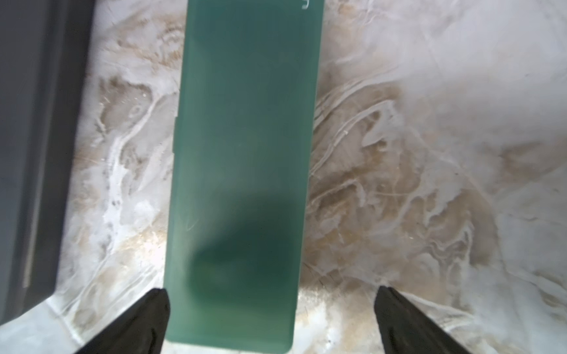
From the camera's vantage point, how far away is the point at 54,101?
0.364 ft

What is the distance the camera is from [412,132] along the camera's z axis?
0.14 m

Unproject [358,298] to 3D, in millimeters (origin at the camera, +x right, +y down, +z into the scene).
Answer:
(46, 70, 138)

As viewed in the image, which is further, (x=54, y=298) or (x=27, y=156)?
(x=54, y=298)

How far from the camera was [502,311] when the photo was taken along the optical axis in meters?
0.14

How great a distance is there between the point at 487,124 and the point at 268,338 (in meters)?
0.17

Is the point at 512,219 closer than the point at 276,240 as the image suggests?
No

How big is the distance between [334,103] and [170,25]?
0.11 metres

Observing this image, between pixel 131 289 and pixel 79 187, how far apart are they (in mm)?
67

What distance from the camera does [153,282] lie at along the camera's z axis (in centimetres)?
13.3

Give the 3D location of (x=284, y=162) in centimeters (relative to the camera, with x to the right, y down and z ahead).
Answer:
(0.0, -0.7, 10.9)

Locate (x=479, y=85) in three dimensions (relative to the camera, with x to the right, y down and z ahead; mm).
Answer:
(118, -52, 138)

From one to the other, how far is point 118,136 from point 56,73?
1.54 inches

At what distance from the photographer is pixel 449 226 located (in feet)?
0.46

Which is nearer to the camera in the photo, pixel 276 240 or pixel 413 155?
pixel 276 240

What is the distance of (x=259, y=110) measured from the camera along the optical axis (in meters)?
0.11

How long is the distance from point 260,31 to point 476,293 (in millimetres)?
188

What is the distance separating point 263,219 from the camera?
109mm

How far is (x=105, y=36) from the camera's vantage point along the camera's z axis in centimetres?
12.9

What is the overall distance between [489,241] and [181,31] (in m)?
0.22

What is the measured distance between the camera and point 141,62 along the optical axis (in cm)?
13.0
